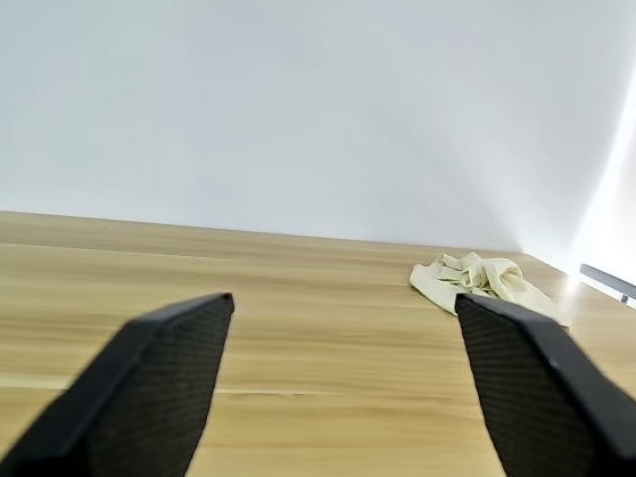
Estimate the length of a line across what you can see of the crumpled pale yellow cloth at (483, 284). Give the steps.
True span ≈ 19.9 cm
Endpoints: (410, 277), (542, 291)
Span in pixels = √((542 − 410)² + (291 − 277)²) = 133 px
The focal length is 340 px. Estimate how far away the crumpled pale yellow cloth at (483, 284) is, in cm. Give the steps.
Distance from the camera = focal length × true span / span in pixels = 340 × 19.9 / 133 = 50.9 cm
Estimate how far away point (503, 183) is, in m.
0.733
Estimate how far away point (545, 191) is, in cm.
74.9
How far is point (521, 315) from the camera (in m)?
0.074
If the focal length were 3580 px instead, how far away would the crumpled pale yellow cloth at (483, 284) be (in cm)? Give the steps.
Distance from the camera = focal length × true span / span in pixels = 3580 × 19.9 / 133 = 535.7 cm
